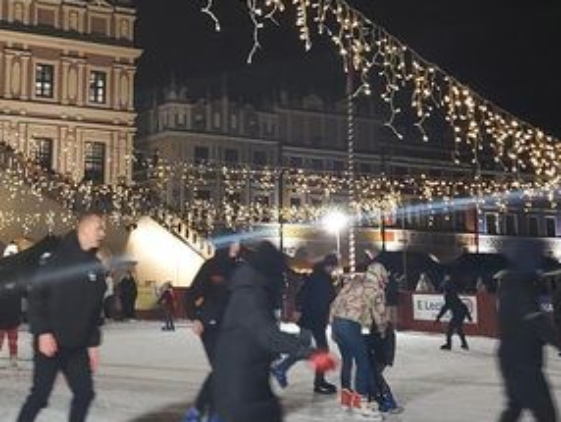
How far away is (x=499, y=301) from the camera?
7.13 meters

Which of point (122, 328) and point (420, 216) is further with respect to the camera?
point (420, 216)

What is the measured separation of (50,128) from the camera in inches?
1836

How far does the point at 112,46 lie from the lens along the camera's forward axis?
48.8 meters

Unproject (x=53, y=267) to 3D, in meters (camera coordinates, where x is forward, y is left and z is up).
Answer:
(6.33, 1.59, -0.40)

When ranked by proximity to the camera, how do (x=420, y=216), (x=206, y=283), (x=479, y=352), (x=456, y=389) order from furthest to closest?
(x=420, y=216) > (x=479, y=352) > (x=456, y=389) > (x=206, y=283)

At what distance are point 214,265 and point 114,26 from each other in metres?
42.6

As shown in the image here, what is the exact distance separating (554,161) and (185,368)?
17.3 meters

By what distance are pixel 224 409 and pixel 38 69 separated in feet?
144

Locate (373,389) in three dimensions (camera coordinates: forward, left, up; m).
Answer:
(10.74, -1.01, -1.98)

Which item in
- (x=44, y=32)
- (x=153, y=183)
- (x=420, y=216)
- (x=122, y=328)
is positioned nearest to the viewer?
(x=122, y=328)

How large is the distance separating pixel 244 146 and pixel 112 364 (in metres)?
55.3

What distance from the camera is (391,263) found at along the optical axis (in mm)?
48644

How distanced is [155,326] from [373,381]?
18.9 m

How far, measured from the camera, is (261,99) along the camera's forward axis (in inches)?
2949

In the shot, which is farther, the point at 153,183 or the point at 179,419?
the point at 153,183

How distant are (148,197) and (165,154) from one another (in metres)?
32.7

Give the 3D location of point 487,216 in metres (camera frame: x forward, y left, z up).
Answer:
(81.26, -17.48, -0.31)

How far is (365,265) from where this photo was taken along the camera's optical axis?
11.1m

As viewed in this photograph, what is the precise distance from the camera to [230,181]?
65.5 metres

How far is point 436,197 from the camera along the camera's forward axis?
7264 cm

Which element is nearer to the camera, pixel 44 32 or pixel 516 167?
pixel 516 167

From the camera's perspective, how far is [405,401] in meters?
12.3
